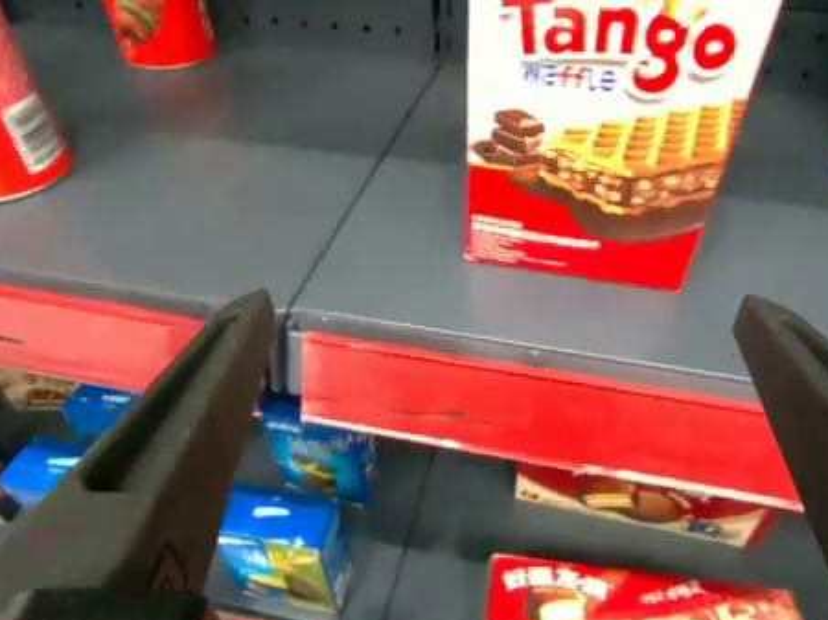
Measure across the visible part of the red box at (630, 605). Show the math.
Real size ~ 26.1 cm
Edges: (487, 600), (798, 611)
Size in the image = sqrt((798 - 487)**2 + (611 - 600)**2) = 311 px
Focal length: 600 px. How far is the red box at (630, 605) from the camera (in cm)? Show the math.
Distance from the camera = focal length * real size / size in the image = 600 * 26.1 / 311 = 50.4 cm
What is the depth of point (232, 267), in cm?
29.7
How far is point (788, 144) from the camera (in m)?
0.39
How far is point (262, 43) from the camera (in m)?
0.50
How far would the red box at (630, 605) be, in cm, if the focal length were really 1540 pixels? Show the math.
Distance from the camera = focal length * real size / size in the image = 1540 * 26.1 / 311 = 129.2 cm
